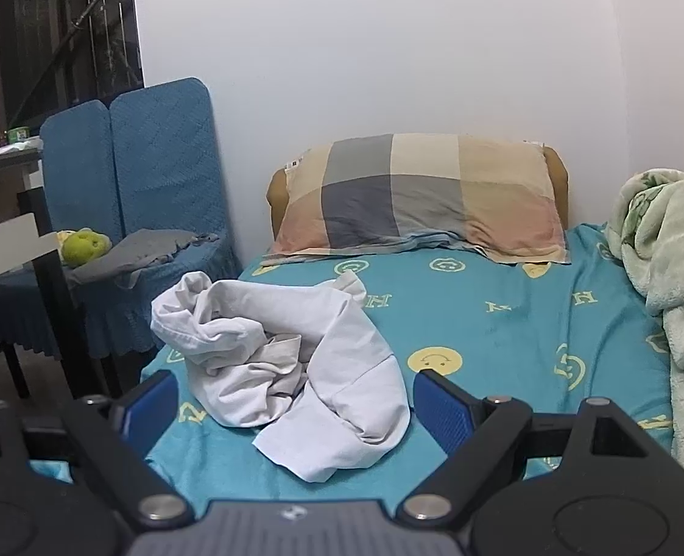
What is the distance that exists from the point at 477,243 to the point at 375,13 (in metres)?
0.774

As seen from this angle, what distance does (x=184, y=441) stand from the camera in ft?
1.490

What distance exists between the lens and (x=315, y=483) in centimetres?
39.3

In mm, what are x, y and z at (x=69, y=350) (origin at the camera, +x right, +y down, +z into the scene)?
(-604, 168, 878)

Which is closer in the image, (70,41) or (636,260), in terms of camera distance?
(636,260)

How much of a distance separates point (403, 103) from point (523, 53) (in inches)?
16.31

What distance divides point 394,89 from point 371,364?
102.9 cm

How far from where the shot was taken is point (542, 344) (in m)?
0.624

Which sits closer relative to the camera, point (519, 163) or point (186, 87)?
point (519, 163)

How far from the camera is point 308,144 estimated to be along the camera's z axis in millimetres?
1384

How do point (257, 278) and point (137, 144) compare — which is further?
point (137, 144)

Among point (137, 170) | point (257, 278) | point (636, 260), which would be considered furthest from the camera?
point (137, 170)

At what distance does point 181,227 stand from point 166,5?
2.638 ft

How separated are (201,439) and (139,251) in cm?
91.2

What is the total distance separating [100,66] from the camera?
4.914 ft

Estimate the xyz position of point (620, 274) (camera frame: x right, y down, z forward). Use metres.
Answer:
(0.548, -0.005, 0.772)

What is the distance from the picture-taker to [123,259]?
1.143 meters

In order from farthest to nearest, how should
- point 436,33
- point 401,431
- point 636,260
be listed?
point 436,33
point 636,260
point 401,431

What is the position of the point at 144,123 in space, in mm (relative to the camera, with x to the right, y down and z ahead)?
(-663, -526, 1376)

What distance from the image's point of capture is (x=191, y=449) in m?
0.436

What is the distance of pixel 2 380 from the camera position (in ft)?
4.497

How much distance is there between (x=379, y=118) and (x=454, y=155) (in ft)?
0.996

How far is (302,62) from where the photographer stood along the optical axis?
1305mm
